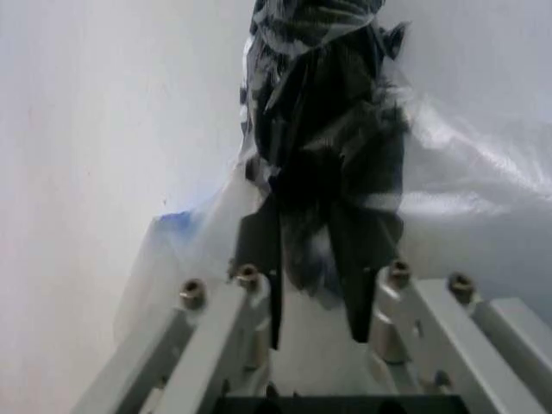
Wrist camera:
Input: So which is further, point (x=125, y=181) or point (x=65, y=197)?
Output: point (x=65, y=197)
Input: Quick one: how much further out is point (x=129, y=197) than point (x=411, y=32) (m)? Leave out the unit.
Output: 0.10
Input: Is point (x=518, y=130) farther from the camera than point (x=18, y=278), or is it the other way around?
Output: point (x=18, y=278)
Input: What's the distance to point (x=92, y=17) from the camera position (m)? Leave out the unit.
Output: 0.22
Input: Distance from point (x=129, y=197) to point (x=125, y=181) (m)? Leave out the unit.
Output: 0.01
